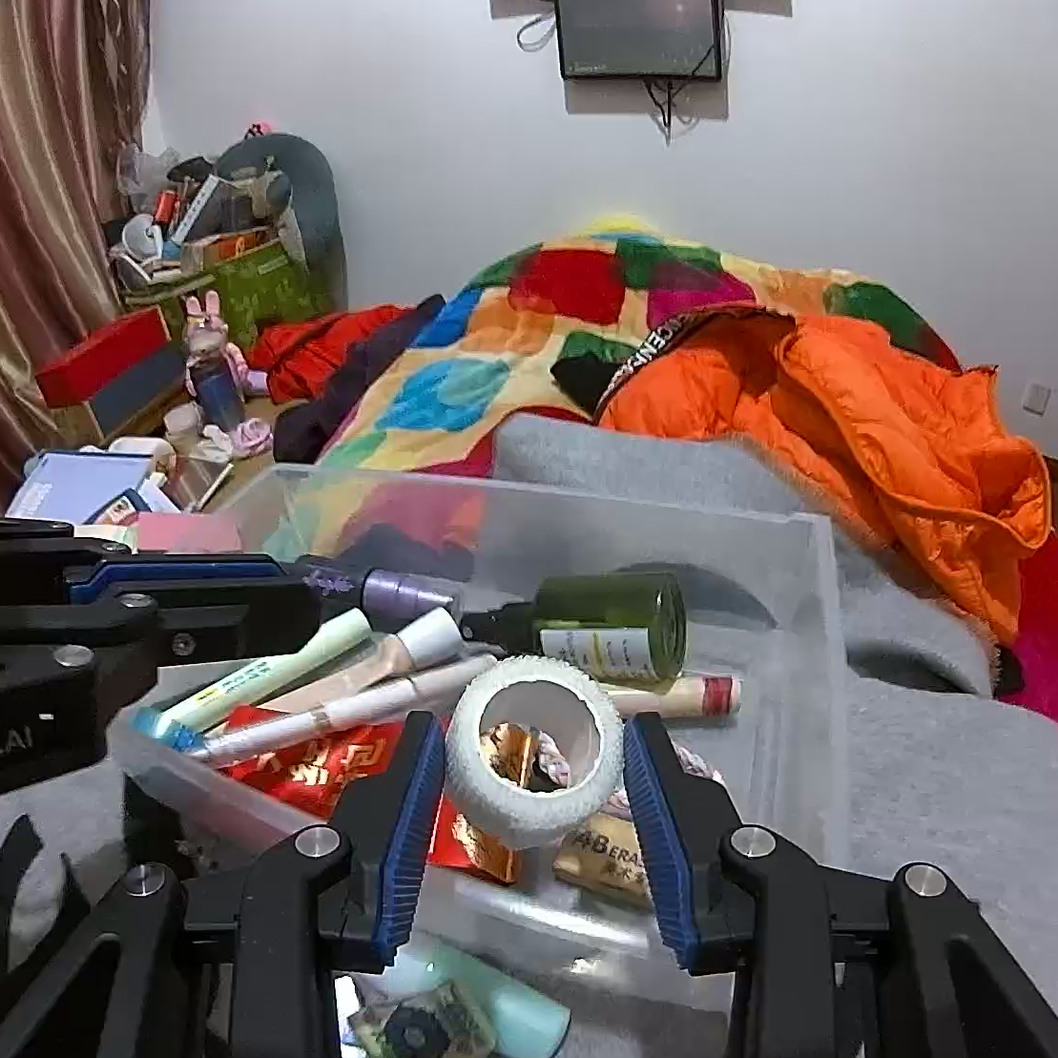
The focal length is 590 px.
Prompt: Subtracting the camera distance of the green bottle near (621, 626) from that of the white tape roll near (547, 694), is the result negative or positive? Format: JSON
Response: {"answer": "negative"}

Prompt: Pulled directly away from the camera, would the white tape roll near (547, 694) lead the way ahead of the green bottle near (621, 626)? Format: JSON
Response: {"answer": "no"}

